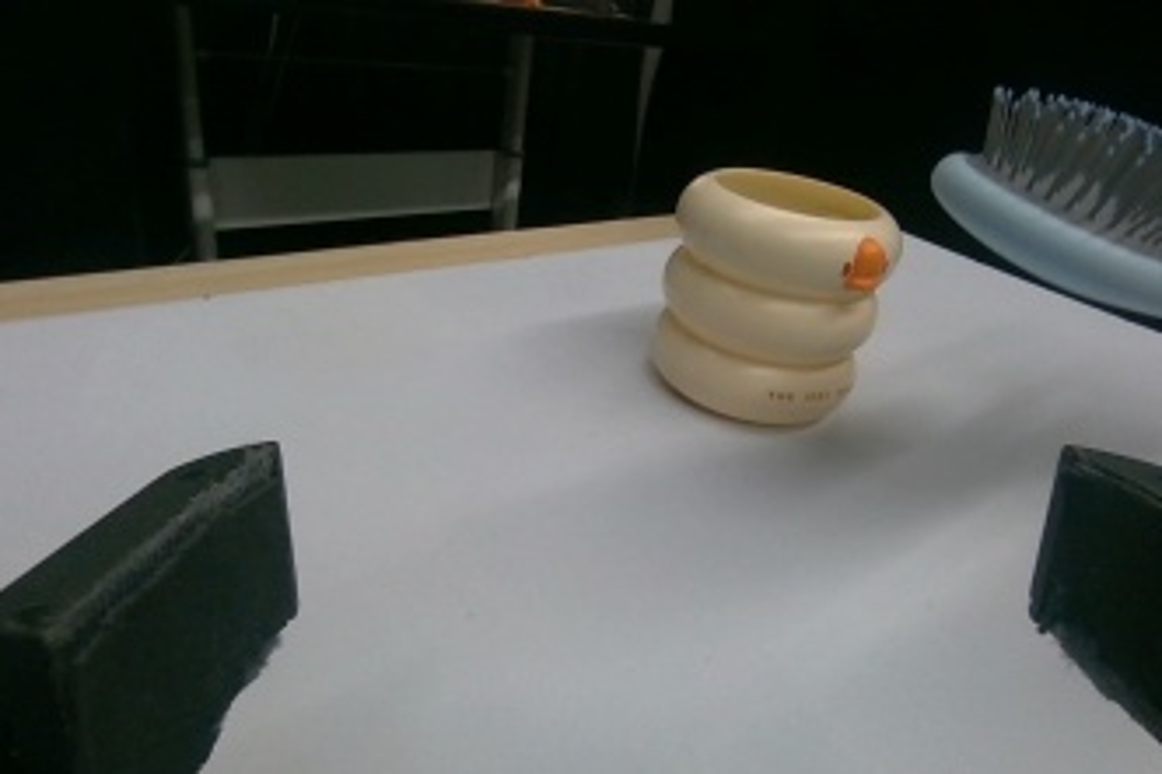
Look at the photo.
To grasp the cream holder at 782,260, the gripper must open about 3.8 inches.
